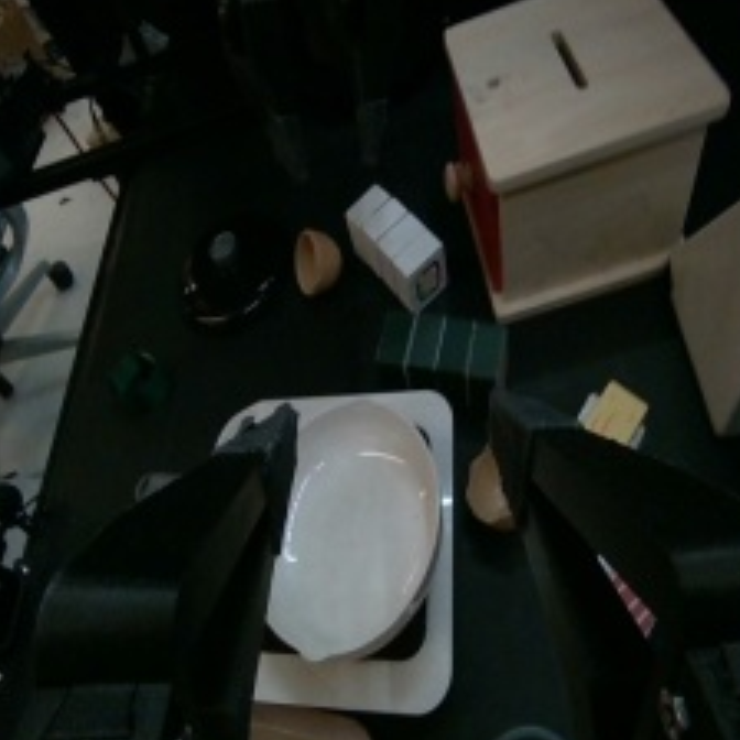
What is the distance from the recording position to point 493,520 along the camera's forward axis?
328 millimetres

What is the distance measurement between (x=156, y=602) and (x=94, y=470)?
430 millimetres

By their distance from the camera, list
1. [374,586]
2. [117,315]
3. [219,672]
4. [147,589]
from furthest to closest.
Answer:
1. [117,315]
2. [374,586]
3. [219,672]
4. [147,589]

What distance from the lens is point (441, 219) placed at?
0.501 m

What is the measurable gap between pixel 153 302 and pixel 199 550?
1.655 ft

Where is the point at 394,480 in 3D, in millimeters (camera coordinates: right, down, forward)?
(16, 52, 325)

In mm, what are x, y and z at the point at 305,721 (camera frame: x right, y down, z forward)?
(-38, 157, 309)

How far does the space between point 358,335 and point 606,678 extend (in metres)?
0.360

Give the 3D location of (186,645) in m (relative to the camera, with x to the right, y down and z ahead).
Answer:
(-0.026, 0.029, 0.074)

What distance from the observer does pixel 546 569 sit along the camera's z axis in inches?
4.56

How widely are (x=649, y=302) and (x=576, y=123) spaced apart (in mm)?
128

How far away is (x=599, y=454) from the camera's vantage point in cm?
10.3

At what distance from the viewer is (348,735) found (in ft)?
0.983

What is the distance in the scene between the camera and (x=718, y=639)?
71mm

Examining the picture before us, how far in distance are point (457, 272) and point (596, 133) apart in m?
0.152

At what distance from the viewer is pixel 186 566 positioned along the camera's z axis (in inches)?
2.98

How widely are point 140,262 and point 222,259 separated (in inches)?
5.08

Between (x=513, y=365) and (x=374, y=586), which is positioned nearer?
(x=374, y=586)

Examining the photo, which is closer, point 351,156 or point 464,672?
point 464,672

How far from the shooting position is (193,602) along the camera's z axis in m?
0.076

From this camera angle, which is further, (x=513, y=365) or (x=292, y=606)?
(x=513, y=365)

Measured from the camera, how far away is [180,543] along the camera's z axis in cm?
8.1

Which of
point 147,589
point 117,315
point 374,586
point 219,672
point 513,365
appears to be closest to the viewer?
point 147,589
